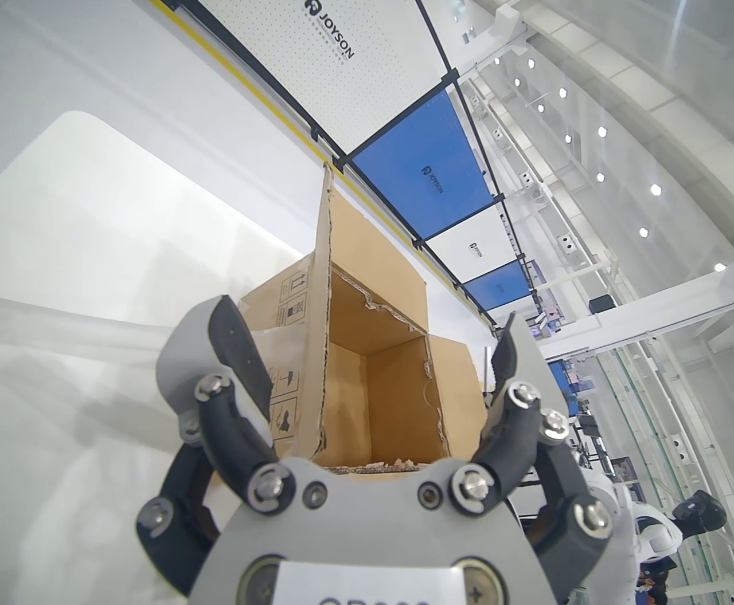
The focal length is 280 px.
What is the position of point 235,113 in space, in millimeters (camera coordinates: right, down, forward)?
(-789, -1079, 1504)

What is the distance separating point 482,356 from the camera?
4.30 meters

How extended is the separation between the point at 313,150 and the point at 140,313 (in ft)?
7.28

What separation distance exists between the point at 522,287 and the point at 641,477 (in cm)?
729.2

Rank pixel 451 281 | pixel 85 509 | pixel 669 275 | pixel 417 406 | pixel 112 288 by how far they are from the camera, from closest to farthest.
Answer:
1. pixel 85 509
2. pixel 112 288
3. pixel 417 406
4. pixel 451 281
5. pixel 669 275

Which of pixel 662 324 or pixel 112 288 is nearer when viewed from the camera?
pixel 112 288

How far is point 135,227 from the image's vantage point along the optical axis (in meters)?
0.32

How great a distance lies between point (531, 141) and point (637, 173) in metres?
3.03

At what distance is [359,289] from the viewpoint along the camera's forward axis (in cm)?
39.9

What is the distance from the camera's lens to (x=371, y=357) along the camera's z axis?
1.939 ft

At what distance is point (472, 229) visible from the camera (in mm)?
3320

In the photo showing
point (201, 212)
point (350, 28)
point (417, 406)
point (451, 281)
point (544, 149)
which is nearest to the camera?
point (201, 212)

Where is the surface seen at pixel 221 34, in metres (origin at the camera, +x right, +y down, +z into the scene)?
(-0.941, -1.643, 1.548)

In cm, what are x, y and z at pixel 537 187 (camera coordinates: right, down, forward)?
(455.3, -322.3, 748.9)

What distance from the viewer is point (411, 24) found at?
1.62 m

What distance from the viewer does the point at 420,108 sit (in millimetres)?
2080

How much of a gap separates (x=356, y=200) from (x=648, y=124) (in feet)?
27.68

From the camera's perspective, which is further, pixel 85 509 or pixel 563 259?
pixel 563 259

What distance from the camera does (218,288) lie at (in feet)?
1.26

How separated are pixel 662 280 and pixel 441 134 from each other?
7.71 m

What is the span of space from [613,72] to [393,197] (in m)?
8.66

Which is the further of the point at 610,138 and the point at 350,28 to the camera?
the point at 610,138

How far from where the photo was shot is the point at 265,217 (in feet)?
4.59
